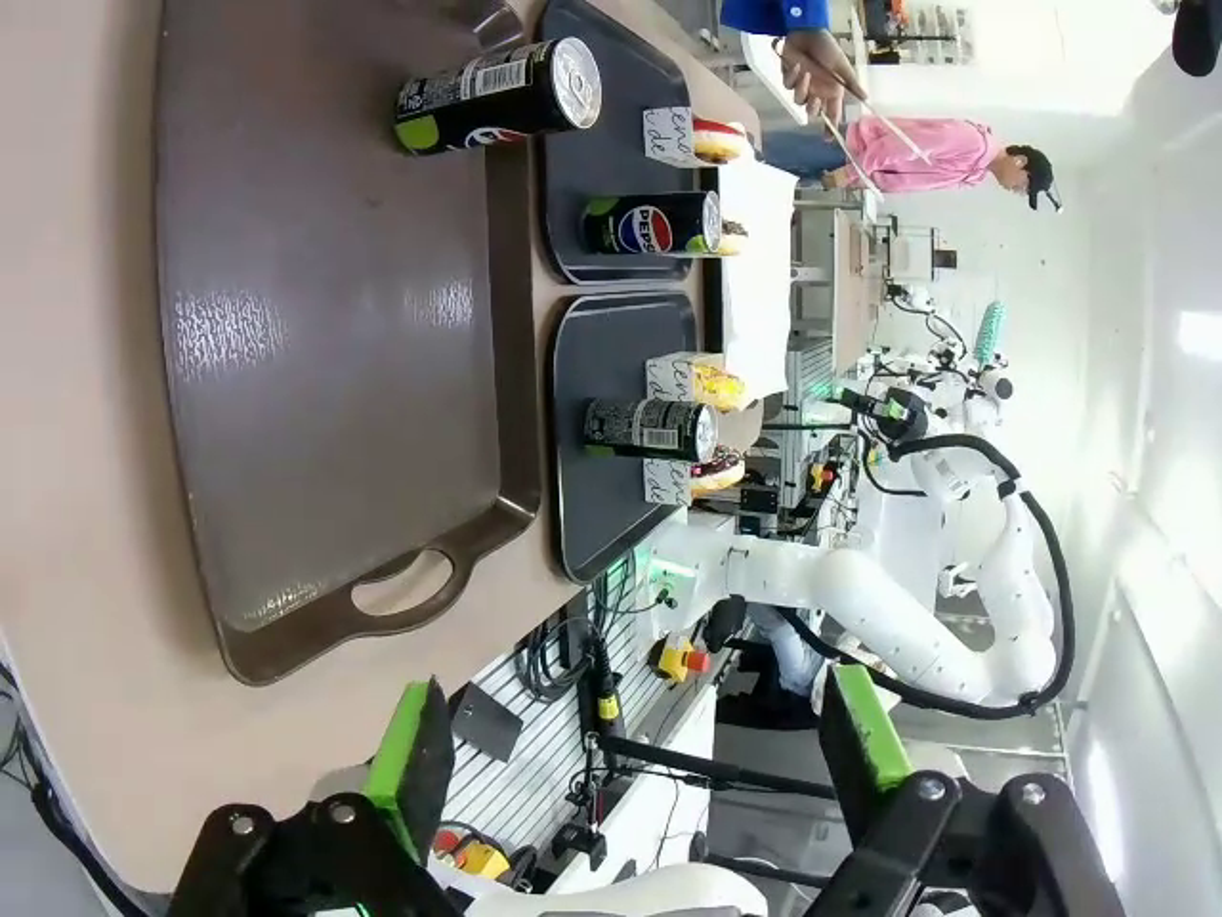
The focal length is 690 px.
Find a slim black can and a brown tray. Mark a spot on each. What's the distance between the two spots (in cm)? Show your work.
Slim black can: pixel (676, 224), depth ≈ 56.4 cm
Brown tray: pixel (354, 400), depth ≈ 37.2 cm
Difference across the image ≈ 26.3 cm
Depth difference = 56.4 - 37.2 = 19.2 cm
Distance = √(difference across the image² + depth difference²) = √(26.3² + 19.2²) = 32.6 cm
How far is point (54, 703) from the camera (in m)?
0.215
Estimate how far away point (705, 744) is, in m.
1.520
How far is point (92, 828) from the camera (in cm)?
22.5
